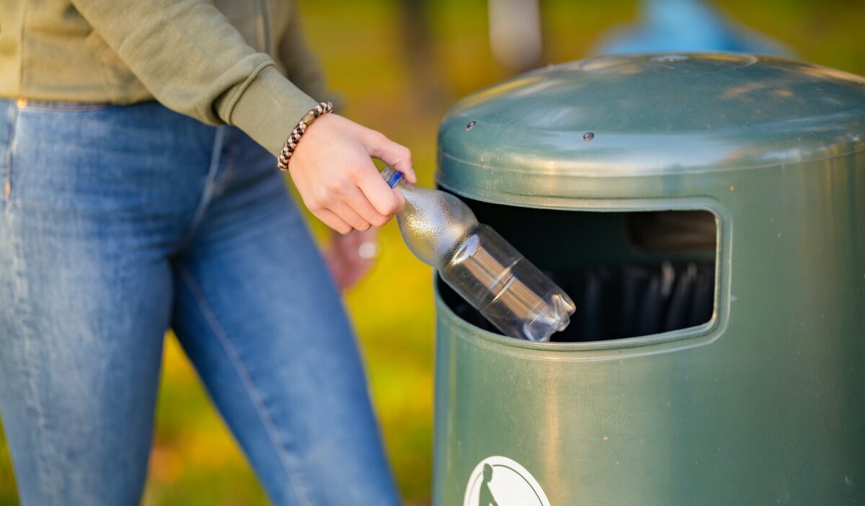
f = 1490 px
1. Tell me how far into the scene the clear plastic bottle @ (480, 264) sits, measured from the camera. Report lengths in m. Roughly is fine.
1.33 m
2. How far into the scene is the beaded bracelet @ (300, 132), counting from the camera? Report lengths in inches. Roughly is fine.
49 in
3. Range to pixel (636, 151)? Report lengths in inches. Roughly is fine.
48 in
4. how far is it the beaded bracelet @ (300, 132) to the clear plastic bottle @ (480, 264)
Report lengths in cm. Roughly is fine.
21 cm
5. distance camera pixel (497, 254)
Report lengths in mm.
1342 mm
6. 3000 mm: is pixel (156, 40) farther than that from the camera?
No
